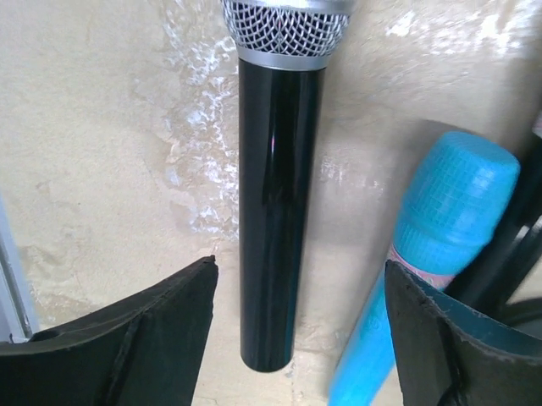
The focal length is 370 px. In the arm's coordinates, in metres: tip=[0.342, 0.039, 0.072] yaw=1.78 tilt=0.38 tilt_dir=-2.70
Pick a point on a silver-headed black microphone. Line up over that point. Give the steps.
Silver-headed black microphone: pixel (278, 211)
Where the gripper would land: (310, 223)
Gap right in the picture ~ -0.014 m
Gap up in the picture ~ 0.012 m
Picture right, in the arm's axes = (cos(yaw), sin(yaw)) = (cos(1.78), sin(1.78)) = (-0.208, 0.978)
Picture up, in the arm's axes = (-sin(yaw), cos(yaw)) = (-0.978, -0.208)
Move = gap right * picture right + gap up * picture up = -0.014 * (-0.208, 0.978) + 0.012 * (-0.978, -0.208) = (-0.009, -0.016) m
Target = tip + move = (0.342, 0.039) + (-0.009, -0.016) = (0.333, 0.023) m
Length of the move = sqrt((-0.009)**2 + (-0.016)**2) = 0.018 m
Lined up before moving (within 0.02 m)? 0.018 < 0.02, so yes
